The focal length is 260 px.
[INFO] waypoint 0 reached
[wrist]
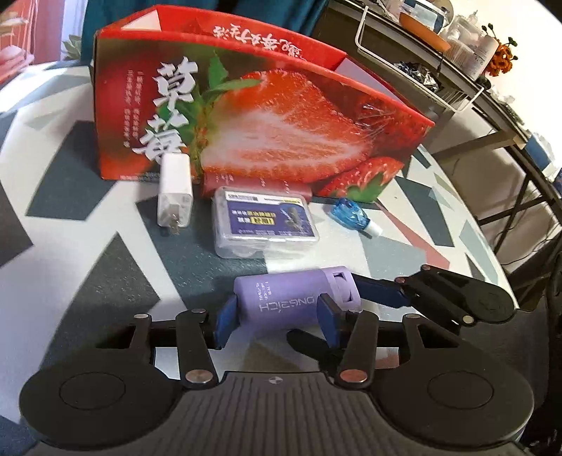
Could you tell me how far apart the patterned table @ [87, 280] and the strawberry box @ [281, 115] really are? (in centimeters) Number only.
18.2

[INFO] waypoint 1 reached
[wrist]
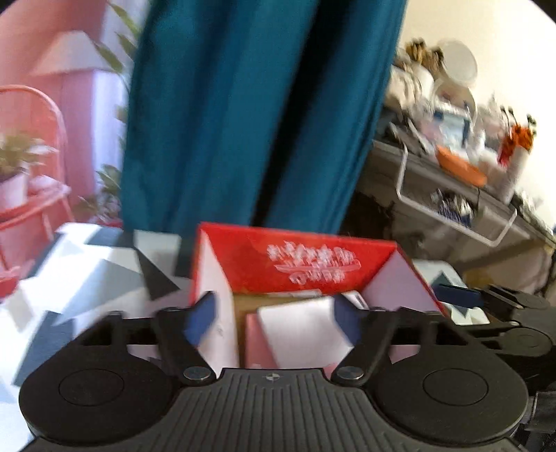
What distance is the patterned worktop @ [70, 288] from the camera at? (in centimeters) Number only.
30.8

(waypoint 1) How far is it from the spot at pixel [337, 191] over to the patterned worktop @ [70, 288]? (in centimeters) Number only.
54.0

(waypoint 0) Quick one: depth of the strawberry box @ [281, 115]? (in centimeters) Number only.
18.4

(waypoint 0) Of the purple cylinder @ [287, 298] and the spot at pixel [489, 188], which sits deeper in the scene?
spot at pixel [489, 188]

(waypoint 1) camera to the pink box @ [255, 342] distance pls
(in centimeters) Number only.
30.6

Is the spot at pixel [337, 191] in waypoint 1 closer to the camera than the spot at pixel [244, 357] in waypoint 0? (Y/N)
N

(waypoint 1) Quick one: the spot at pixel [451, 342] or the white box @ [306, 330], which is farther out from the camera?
white box @ [306, 330]

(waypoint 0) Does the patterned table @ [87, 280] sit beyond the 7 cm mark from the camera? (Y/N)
Y

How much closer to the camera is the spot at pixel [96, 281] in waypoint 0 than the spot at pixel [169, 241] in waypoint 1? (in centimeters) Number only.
32.6

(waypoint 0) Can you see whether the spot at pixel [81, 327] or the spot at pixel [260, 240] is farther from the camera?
spot at pixel [260, 240]

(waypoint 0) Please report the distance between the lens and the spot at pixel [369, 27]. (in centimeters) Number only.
50.8

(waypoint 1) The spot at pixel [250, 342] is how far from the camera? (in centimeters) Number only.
30.6

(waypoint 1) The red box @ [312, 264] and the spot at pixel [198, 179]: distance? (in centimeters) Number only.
22.9

